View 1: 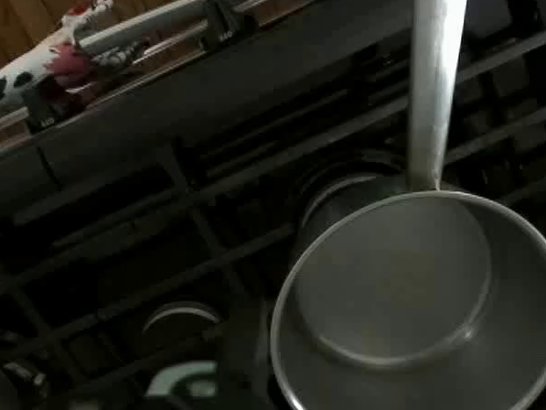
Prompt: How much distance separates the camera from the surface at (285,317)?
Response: About 44.5 cm.

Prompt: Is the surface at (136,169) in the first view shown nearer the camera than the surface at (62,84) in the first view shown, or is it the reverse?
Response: The surface at (136,169) in the first view shown is nearer the lens.

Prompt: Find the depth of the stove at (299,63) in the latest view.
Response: The depth is 46.2 cm.

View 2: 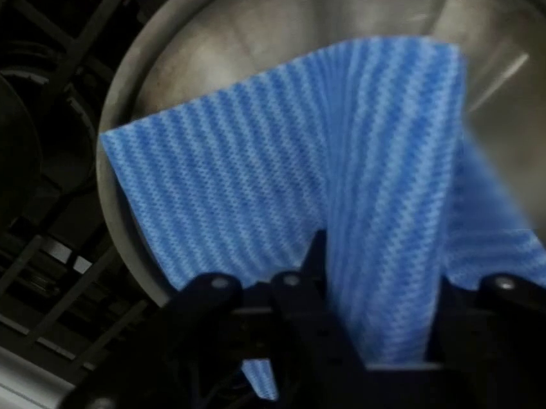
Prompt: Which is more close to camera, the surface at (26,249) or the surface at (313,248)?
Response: The surface at (313,248) is closer to the camera.

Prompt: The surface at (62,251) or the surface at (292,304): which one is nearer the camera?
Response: Looks like the surface at (292,304).

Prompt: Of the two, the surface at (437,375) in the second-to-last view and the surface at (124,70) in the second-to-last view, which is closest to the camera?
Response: The nearer one is the surface at (437,375) in the second-to-last view.

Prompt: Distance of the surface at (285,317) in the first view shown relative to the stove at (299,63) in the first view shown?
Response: About 17.2 cm apart.

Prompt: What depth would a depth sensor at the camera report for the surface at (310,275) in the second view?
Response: That's 13.9 cm.

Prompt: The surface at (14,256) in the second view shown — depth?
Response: I'd say 38.4 cm.

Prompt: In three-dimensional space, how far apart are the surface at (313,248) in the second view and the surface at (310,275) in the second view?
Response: Looks like 1.6 cm.

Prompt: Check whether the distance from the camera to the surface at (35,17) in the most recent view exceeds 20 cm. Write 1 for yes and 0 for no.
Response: 1

